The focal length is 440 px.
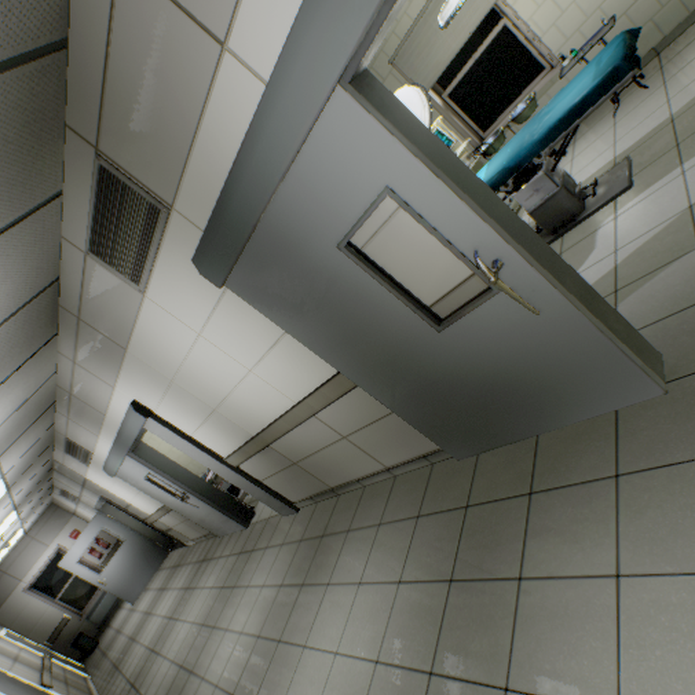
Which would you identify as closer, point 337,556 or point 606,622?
point 606,622

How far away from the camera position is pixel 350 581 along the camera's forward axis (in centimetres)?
342

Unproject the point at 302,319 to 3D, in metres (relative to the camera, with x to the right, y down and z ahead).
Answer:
(-0.29, -0.17, 2.84)

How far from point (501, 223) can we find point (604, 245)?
207 cm

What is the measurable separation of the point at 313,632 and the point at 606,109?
6.52 m

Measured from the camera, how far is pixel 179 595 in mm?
7466

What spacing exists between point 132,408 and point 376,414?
299 cm

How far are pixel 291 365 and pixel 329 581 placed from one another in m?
1.94

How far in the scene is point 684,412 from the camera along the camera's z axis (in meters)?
2.11

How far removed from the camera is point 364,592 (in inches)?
125

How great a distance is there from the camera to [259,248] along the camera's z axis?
2.55 m

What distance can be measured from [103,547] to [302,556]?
11166 mm

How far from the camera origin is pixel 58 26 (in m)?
2.06

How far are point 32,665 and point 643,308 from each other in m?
10.7

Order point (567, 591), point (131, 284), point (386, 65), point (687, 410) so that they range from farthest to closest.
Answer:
point (386, 65) → point (131, 284) → point (687, 410) → point (567, 591)

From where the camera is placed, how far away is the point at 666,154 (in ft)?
12.4

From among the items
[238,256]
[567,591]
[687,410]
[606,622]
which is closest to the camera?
[606,622]

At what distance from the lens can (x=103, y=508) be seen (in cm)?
1042

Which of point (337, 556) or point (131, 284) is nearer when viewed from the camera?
point (131, 284)

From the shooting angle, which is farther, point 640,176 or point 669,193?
point 640,176

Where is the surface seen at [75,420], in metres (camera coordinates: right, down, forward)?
(-3.95, 1.07, 6.21)

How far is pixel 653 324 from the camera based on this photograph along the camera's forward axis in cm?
265

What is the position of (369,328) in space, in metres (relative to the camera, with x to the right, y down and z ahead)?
(0.13, -0.11, 2.67)
